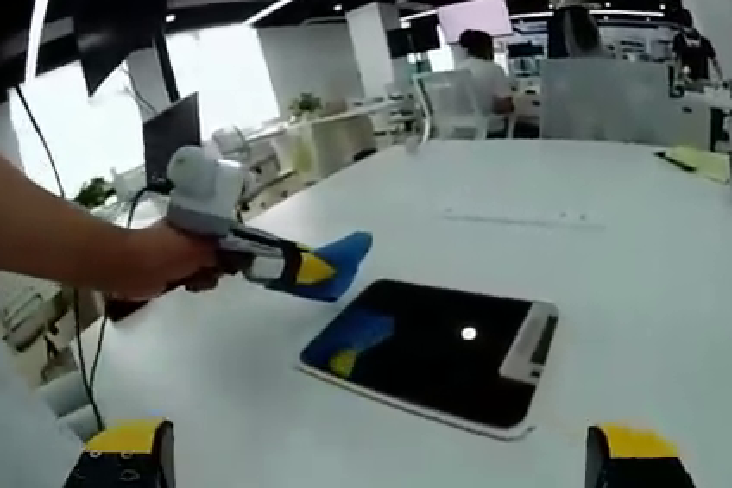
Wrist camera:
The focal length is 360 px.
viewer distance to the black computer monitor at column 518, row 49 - 4.911 meters
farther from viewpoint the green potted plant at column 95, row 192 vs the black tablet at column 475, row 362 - the green potted plant
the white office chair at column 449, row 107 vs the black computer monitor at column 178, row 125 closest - the black computer monitor
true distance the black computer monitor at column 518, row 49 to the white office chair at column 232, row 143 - 4.793 meters
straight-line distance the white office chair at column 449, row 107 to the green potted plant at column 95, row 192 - 2.601 meters
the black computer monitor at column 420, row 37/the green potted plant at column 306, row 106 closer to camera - the black computer monitor
